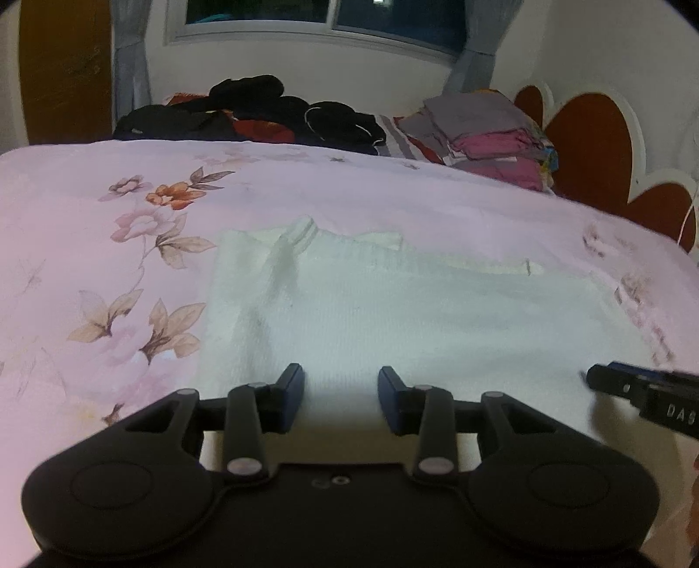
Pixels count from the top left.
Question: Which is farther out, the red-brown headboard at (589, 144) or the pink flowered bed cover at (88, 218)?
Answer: the red-brown headboard

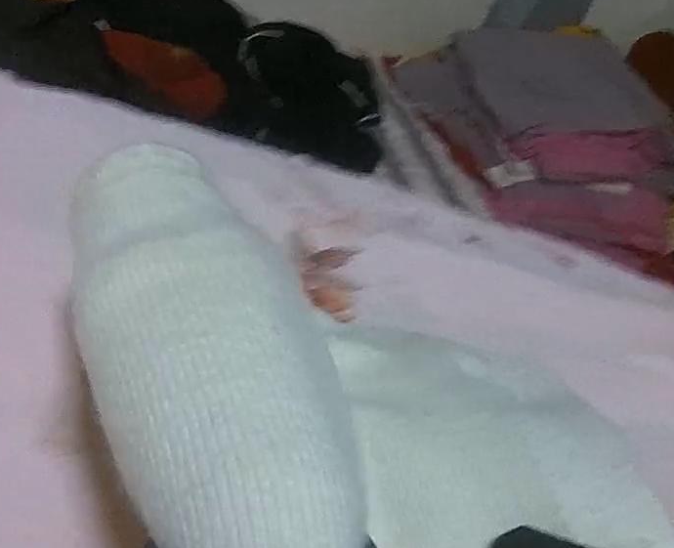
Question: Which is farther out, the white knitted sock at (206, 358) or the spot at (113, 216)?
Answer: the spot at (113, 216)

